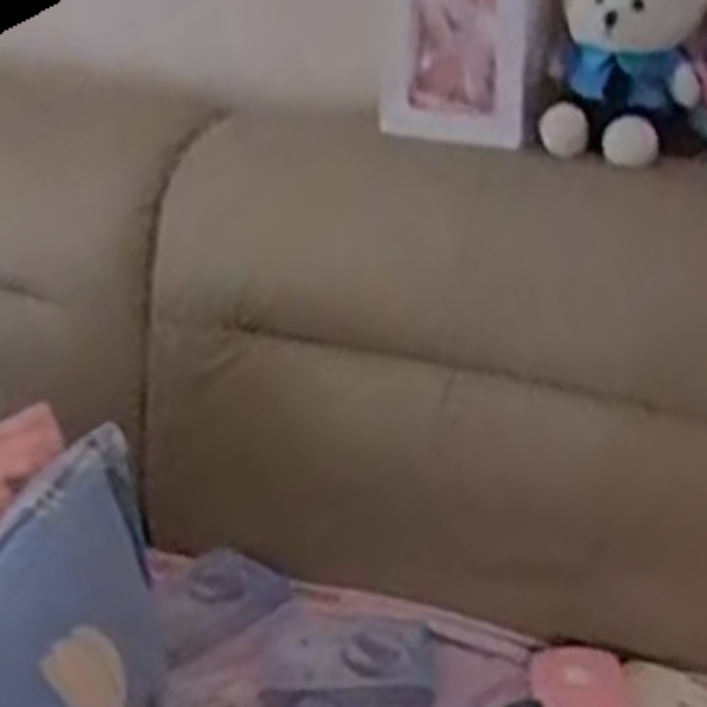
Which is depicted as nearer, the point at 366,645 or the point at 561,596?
the point at 366,645

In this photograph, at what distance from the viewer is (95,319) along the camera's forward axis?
2.012 metres

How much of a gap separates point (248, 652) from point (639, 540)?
0.605 meters

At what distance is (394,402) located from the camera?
6.709ft

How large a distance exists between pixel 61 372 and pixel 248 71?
1.856ft

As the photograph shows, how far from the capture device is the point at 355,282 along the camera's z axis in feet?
6.496

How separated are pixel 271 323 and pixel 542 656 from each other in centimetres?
78.5

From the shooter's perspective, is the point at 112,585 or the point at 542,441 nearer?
the point at 112,585

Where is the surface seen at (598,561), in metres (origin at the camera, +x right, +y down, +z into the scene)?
(0.370, 0.314, 1.860)

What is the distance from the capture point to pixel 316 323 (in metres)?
2.023

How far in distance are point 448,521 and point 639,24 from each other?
32.60 inches

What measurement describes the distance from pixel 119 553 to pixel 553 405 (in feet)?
2.509

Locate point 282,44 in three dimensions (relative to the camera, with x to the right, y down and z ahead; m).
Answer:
(-0.099, -0.441, 1.858)

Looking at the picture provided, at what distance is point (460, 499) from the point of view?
2006 millimetres

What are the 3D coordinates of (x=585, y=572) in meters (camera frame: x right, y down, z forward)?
(0.355, 0.335, 1.884)

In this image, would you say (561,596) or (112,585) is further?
(561,596)

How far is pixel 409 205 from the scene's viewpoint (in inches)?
74.55

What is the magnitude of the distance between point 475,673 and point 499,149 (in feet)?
2.400

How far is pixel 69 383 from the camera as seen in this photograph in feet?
6.718

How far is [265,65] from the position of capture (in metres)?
1.872

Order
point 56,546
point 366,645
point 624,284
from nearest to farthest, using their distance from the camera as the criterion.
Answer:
point 56,546 → point 366,645 → point 624,284

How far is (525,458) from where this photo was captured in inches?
74.92

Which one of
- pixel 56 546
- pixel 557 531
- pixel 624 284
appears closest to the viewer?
pixel 56 546
